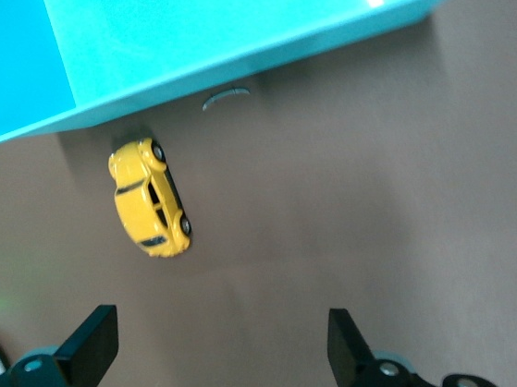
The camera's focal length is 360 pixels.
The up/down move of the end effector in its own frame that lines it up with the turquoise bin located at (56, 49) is 178 mm up.
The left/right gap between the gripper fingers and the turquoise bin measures 163 mm left.
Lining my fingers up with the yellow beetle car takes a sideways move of 65 mm left.
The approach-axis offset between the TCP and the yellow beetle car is 137 mm.
